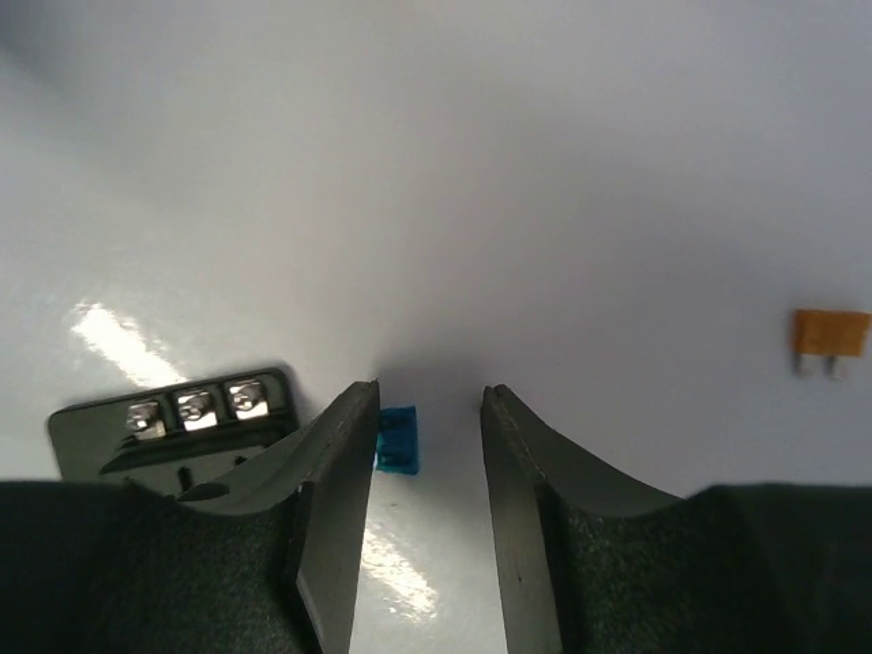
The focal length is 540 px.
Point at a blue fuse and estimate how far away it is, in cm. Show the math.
Location: (397, 440)
Endpoints: (397, 408), (397, 473)
Apparent size = 473 - 408 = 65 px
True size ~ 1.8 cm
Distance from the camera = focal length * true size / apparent size = 540 * 1.8 / 65 = 15.0 cm
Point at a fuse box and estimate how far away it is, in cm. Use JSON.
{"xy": [177, 416], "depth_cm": 14.9}
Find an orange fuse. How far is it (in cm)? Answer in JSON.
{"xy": [831, 334], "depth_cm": 14.8}
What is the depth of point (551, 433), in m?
0.103
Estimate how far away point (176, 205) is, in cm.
14.7
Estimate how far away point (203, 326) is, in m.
0.151
